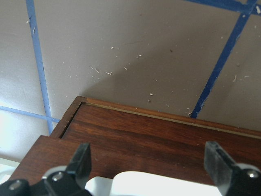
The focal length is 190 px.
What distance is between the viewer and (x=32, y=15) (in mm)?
233

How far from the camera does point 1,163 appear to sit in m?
0.463

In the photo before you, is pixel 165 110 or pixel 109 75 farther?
pixel 165 110

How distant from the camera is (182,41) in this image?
0.729 feet

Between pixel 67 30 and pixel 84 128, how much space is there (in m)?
0.125

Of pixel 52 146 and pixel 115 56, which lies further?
pixel 115 56

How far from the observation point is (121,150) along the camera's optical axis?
0.752ft

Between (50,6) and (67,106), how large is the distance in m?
0.157

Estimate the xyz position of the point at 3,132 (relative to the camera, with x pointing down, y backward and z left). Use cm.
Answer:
(7.3, -39.8, 27.3)

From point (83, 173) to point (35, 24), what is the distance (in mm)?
204

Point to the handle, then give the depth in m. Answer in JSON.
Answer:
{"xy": [159, 184], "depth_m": 0.176}

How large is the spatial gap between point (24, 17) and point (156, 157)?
23.7 centimetres

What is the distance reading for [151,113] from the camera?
28.6 centimetres

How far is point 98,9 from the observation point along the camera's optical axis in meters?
0.216

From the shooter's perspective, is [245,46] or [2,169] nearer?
[245,46]

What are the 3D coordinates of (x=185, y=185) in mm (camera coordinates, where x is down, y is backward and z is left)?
(82, -177, -48)

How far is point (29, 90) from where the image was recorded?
1.022ft

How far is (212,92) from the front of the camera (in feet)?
0.845
